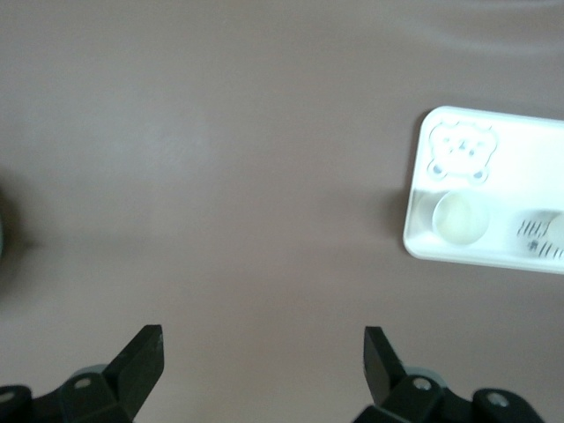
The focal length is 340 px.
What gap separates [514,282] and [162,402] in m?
0.594

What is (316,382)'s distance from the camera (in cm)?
54.9

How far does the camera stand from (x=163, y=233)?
1.688 ft

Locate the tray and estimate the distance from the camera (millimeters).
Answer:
[521, 168], 507 millimeters

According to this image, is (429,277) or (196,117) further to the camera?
(429,277)

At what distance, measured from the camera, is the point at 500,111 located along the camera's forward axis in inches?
19.56

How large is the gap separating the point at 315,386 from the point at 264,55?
0.513 m

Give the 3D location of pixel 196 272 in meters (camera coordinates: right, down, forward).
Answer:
(-0.136, 0.088, 0.523)

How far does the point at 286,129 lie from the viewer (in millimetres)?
497

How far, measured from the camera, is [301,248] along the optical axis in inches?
20.47

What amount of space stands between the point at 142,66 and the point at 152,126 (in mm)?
84

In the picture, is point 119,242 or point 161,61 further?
point 119,242

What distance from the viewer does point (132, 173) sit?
0.502 m

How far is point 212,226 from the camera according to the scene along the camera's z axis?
0.514 m

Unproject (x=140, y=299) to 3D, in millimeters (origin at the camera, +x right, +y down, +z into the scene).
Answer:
(-224, 130, 527)

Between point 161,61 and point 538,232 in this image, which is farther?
point 538,232

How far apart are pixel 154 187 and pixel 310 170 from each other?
232 millimetres

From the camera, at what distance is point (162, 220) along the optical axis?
51.2cm
